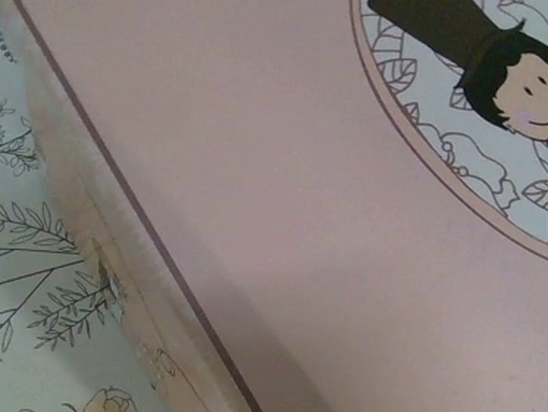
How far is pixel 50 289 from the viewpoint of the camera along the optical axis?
172 mm

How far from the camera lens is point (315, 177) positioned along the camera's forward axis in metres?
0.118

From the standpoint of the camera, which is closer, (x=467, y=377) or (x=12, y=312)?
(x=467, y=377)

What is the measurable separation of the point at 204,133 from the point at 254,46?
25mm

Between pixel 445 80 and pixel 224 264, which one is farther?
pixel 445 80

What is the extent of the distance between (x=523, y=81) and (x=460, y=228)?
0.045 m

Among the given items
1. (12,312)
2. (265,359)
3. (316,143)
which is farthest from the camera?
(12,312)

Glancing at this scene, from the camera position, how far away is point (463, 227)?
122mm

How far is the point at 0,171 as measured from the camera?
0.601 ft

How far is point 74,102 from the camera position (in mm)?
112

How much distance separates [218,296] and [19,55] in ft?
0.221

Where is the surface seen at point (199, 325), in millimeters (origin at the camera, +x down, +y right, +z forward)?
(21, -13, 100)

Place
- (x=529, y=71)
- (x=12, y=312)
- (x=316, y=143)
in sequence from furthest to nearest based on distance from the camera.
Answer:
(x=12, y=312)
(x=529, y=71)
(x=316, y=143)

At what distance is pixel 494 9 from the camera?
0.150 meters

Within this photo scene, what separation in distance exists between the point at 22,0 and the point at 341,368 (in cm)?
9.9

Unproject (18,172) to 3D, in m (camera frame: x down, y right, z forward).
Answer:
(-0.011, -0.085, 0.185)

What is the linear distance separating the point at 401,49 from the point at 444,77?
0.012 m

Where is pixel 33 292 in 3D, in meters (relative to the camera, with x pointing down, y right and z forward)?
(0.027, -0.075, 0.170)

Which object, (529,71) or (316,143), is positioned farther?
(529,71)

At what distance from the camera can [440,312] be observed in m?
0.113

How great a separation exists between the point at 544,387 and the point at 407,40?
0.265 feet

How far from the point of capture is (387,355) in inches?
4.21

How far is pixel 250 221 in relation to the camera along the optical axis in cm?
11.1
